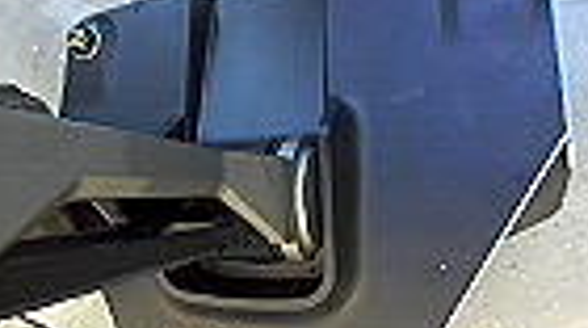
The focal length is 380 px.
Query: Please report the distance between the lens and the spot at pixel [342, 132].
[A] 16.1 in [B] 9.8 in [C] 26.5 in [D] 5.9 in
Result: [A] 16.1 in
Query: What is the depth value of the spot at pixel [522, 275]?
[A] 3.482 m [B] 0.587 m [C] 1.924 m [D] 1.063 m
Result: [B] 0.587 m
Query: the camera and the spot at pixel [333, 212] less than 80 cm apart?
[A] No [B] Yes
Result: [B] Yes
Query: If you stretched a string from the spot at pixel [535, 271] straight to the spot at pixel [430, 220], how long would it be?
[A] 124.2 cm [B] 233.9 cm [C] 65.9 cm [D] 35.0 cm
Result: [D] 35.0 cm
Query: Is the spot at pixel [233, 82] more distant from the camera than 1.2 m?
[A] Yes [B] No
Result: [B] No
